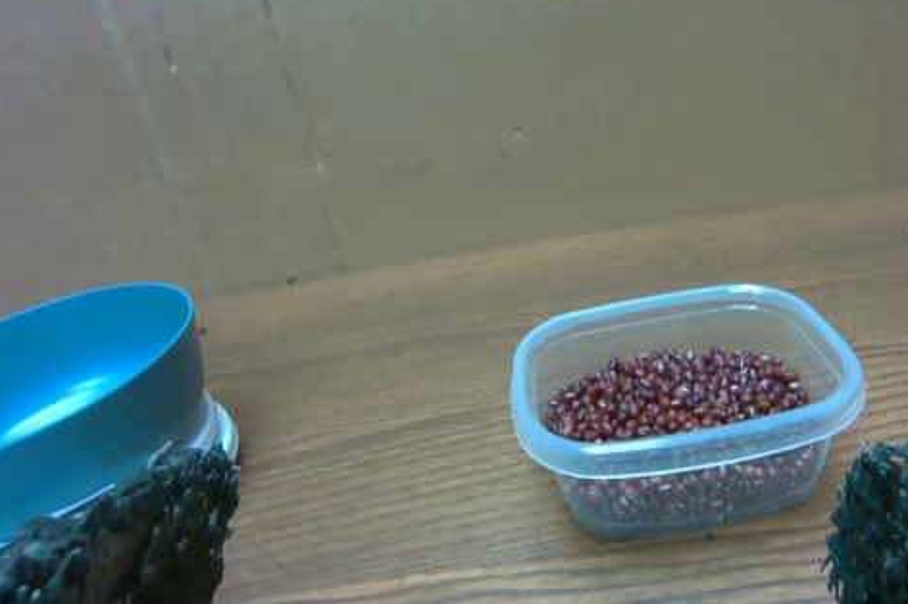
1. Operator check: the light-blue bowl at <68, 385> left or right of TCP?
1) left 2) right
1
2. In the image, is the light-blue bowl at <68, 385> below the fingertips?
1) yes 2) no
2
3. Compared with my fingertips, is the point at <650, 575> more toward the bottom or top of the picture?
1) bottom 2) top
1
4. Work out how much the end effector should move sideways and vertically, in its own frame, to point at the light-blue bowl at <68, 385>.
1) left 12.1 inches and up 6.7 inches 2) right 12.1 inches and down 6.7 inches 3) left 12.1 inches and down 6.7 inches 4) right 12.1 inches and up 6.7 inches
3
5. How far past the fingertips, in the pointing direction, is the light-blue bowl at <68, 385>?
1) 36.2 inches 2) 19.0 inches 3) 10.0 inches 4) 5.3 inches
3
